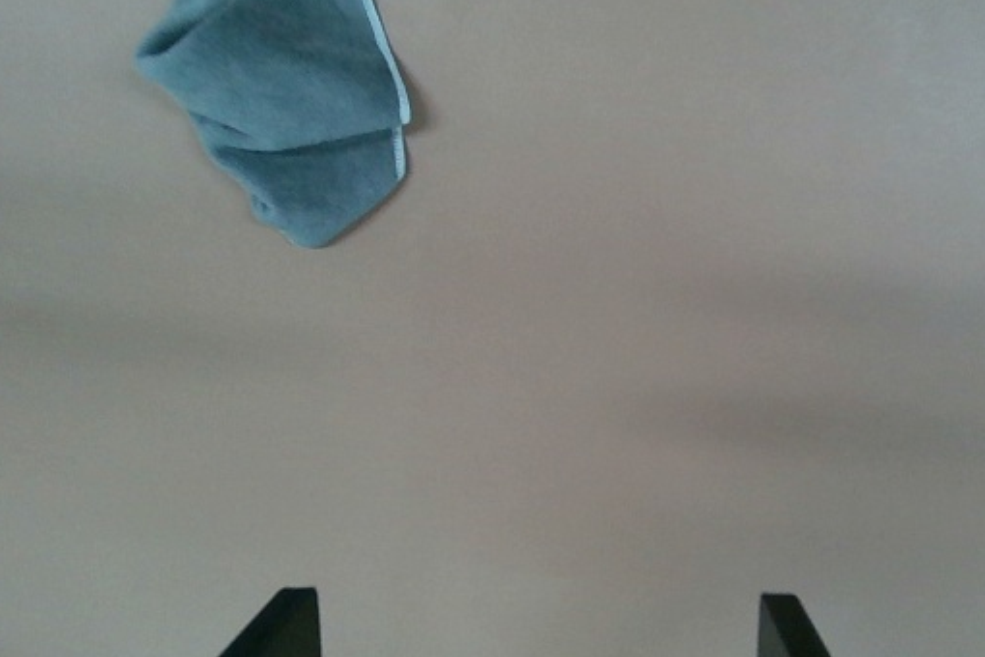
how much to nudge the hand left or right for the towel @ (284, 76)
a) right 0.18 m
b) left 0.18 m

b

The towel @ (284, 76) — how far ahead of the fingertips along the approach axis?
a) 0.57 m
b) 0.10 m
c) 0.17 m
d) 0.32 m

d

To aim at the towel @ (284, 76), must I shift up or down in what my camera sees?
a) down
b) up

b

